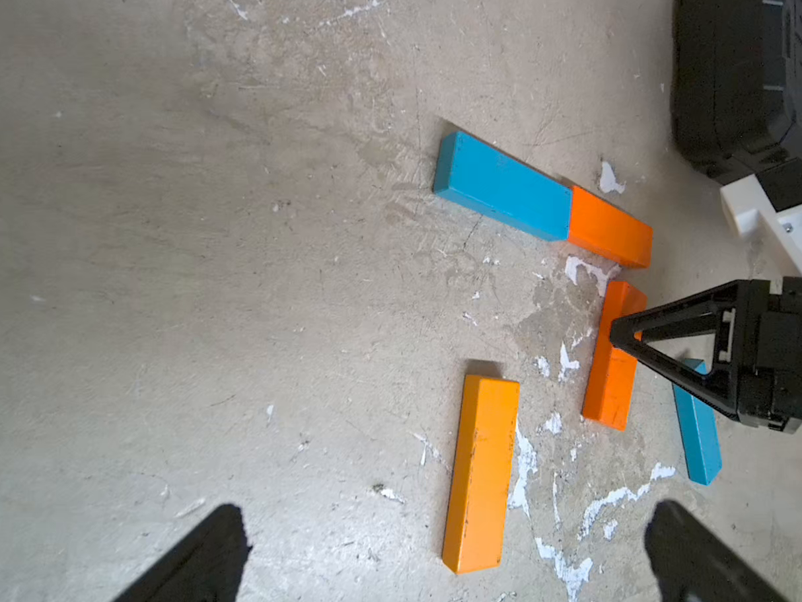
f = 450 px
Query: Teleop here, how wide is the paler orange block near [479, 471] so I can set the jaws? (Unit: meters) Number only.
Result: 0.031
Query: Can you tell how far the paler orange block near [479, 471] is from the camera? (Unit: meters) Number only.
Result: 0.222
